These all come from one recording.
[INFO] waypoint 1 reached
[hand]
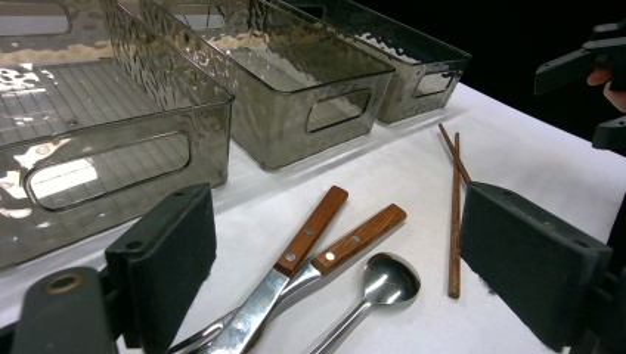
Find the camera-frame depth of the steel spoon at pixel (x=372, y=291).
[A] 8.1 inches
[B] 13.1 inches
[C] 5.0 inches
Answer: A
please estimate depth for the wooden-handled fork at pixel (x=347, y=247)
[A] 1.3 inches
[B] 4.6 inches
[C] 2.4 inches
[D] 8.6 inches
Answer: D
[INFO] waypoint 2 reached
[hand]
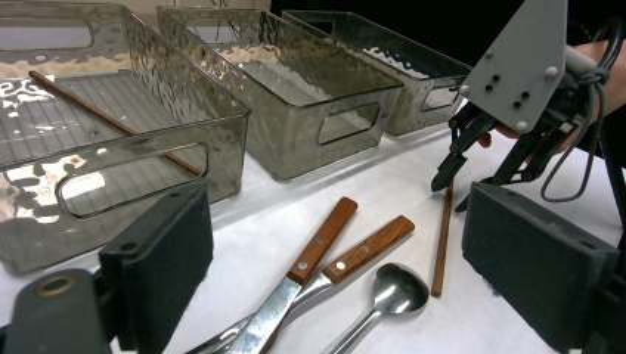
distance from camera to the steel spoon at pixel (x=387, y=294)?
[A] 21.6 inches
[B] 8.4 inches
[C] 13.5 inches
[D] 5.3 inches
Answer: B
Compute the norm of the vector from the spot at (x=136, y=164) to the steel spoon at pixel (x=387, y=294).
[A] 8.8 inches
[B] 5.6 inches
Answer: A
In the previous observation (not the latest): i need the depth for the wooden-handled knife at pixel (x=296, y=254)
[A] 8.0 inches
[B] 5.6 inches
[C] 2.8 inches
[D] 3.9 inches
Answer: A
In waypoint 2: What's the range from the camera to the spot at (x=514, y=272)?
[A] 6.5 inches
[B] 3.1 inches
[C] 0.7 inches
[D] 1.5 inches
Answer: B
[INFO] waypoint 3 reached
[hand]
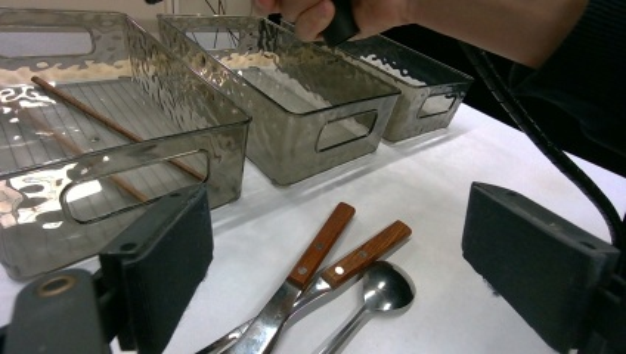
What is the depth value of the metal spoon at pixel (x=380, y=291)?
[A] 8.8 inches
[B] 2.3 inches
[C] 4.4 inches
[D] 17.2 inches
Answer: A
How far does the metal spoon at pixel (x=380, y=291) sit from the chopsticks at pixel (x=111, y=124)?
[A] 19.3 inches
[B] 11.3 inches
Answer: B
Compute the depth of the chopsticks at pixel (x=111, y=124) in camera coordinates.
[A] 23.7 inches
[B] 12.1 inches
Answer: B
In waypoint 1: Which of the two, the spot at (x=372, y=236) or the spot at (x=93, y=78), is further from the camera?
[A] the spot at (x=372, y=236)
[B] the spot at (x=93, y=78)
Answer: B
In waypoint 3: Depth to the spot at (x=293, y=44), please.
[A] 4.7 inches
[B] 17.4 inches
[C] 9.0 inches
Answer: B
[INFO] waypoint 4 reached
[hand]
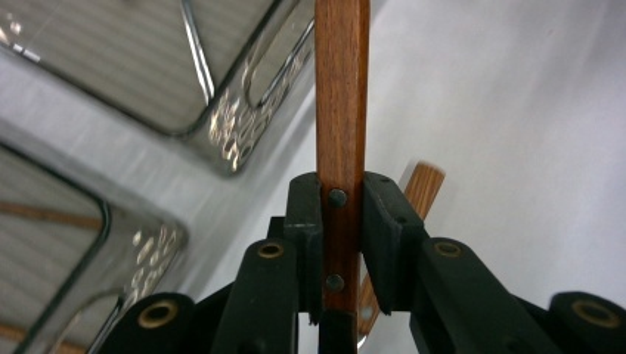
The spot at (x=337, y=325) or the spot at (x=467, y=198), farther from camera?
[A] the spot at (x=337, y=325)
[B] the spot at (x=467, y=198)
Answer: B
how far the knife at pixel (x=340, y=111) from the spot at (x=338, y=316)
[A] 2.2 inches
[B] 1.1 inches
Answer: A
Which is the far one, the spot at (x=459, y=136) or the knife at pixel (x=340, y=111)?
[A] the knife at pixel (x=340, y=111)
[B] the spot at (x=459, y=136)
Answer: B
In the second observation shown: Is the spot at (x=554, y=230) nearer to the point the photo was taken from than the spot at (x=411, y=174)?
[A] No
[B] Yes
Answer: B
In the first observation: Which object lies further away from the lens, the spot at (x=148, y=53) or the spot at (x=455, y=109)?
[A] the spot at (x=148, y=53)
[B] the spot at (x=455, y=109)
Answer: B
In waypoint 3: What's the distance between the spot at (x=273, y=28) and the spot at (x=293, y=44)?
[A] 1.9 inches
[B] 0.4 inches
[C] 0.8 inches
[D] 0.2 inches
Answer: A
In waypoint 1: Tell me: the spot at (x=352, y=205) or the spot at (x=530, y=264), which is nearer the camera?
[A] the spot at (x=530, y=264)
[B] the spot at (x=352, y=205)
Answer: A
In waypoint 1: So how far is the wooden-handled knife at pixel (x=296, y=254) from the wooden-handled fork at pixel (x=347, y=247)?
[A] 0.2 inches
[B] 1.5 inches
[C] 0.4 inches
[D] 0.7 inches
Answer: B
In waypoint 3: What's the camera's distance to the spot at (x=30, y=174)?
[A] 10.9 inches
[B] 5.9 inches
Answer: B
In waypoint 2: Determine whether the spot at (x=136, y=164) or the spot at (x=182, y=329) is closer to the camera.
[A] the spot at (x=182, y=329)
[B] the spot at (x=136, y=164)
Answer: A
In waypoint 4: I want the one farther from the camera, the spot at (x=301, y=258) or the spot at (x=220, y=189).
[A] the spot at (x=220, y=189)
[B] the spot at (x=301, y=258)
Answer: A
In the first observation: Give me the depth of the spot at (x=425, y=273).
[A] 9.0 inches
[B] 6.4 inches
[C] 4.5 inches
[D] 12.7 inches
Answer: A
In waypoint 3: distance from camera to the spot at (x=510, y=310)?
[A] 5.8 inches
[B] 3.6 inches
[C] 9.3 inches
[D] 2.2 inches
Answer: C
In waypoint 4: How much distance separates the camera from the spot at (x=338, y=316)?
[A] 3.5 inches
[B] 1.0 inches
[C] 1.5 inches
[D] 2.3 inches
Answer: A
